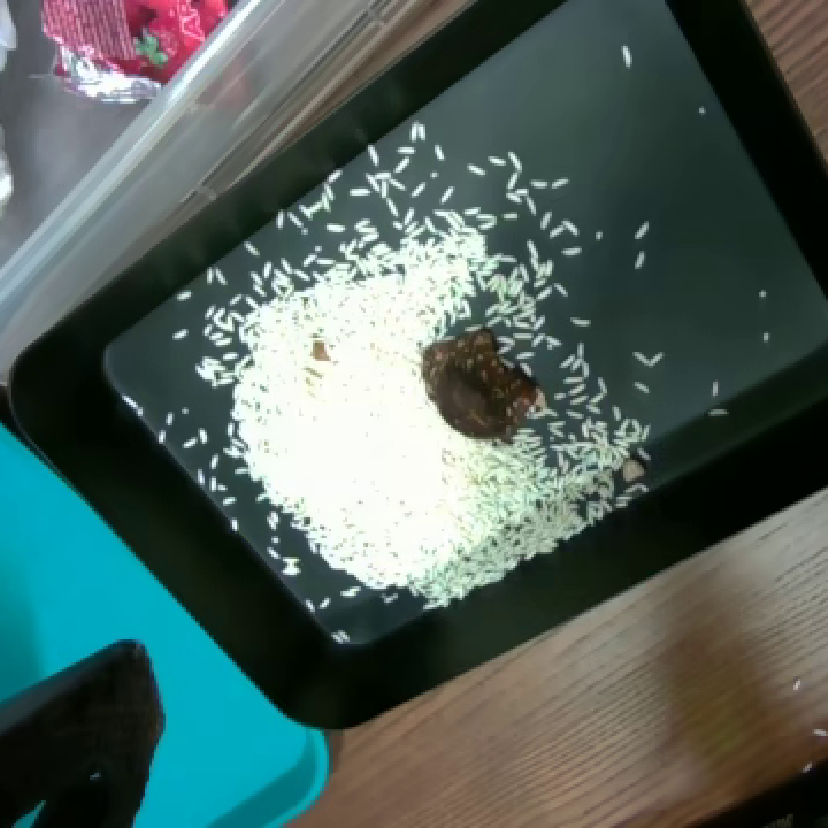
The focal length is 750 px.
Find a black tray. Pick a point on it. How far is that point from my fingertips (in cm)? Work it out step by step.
Where the fingertips would meet: pixel (509, 685), depth: about 9.5 cm
Black tray: pixel (826, 387), depth: about 27.7 cm
Ahead = object depth - fingertip depth = 27.7 - 9.5 = 18.2 cm
Right of the fingertips: about 11.8 cm
Down from the fingertips: about -4.4 cm
Total distance = sqrt(ahead^2 + right^2 + down^2) = sqrt(18.2^2 + 11.8^2 + (-4.4)^2) = 22.1 cm
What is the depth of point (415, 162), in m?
0.26
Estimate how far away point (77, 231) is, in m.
0.18
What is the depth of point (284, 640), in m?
0.32
